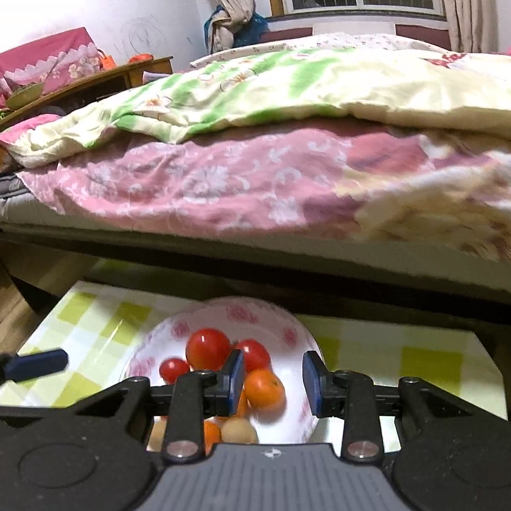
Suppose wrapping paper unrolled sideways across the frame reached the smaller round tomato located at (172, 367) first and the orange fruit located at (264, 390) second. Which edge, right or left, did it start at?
Left
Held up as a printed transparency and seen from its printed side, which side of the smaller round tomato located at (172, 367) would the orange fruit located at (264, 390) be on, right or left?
Right
